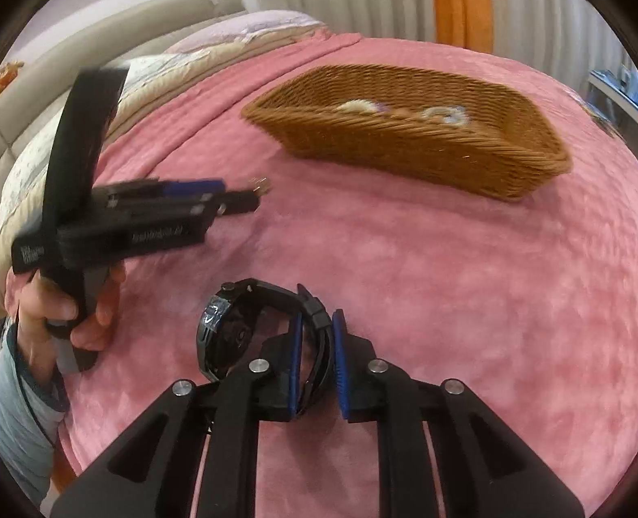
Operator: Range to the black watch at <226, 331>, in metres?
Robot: 0.111 metres.
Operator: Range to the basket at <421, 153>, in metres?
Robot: 0.160 metres.
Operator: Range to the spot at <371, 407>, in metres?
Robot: 0.066 metres.
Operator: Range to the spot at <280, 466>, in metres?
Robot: 0.091 metres.
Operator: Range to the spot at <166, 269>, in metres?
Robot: 0.179 metres.
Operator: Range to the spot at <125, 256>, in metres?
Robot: 0.095 metres.
